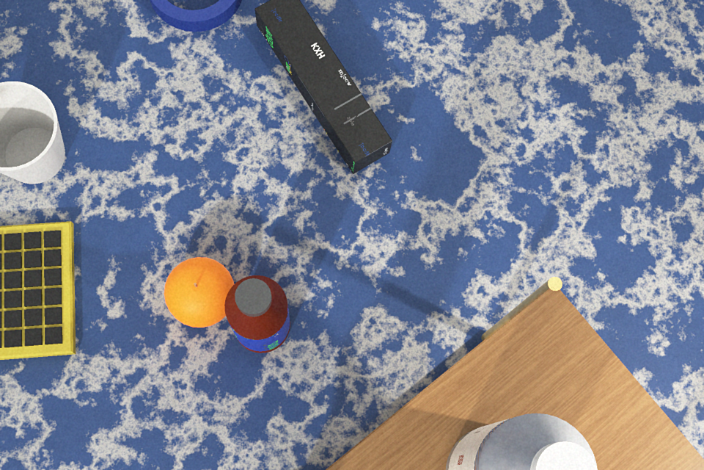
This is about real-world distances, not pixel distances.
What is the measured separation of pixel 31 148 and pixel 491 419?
1.868ft

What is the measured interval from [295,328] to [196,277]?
0.379 feet

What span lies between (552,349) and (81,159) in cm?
54.1

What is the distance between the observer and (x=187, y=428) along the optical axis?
0.94 m

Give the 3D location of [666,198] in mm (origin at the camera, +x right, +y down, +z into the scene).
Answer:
(324, -37, 1020)

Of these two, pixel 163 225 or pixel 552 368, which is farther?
pixel 163 225

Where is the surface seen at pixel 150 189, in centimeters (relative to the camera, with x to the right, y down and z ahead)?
(-20.3, -4.6, 99.9)

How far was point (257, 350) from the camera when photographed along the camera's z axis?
947mm

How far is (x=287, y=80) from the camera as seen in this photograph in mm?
1033

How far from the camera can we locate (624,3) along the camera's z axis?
42.14 inches

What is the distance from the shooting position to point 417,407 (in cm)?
68.0

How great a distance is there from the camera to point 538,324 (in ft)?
2.29

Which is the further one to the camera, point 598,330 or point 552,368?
point 598,330

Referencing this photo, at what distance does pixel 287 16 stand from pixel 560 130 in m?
0.31

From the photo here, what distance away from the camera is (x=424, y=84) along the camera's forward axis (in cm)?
103.8

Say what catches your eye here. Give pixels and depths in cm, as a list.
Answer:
- bottle (258,313): 81.6 cm

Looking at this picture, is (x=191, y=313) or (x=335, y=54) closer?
(x=191, y=313)

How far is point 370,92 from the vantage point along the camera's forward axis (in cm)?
103.4
